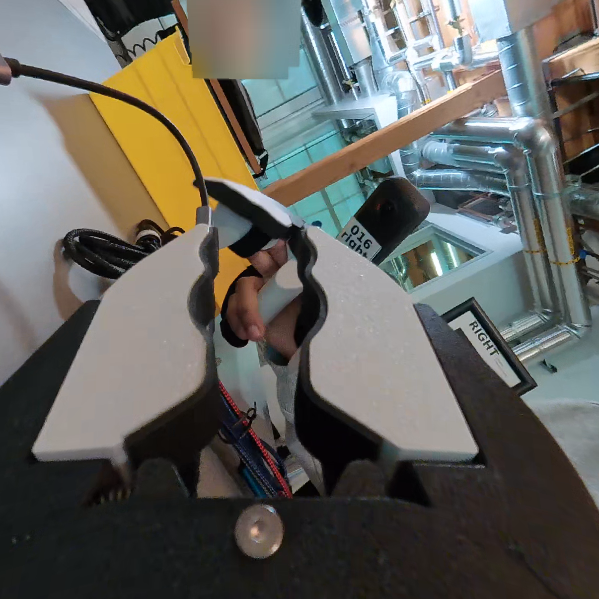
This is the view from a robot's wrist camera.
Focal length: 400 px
Input: Need the closer of the spot at (x=199, y=107) and the spot at (x=435, y=329) to the camera.
Output: spot at (x=435, y=329)
Input: Depth estimate for the spot at (x=325, y=399), please. Measure in cm. Leave out the unit.
Output: 7
Input: What's the range from the camera to the spot at (x=495, y=118), in cm? Leave out the unit.
Output: 276
Input: Which has the larger depth value, the spot at (x=429, y=415) or the spot at (x=355, y=295)?
Output: spot at (x=355, y=295)
Input: please estimate depth for the spot at (x=187, y=379)
Measure in cm. Leave out the unit.
Output: 7
